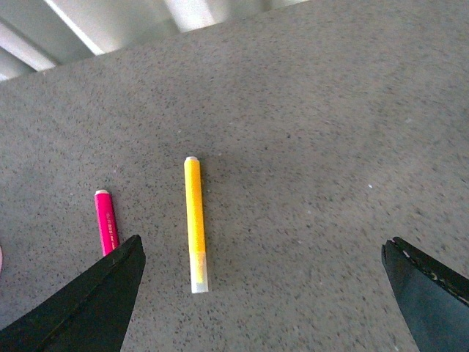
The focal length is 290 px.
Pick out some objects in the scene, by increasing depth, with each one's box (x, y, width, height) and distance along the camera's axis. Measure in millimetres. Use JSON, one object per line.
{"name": "yellow marker", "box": [184, 157, 24, 136], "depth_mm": 282}
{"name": "pink marker", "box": [95, 190, 24, 66], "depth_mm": 308}

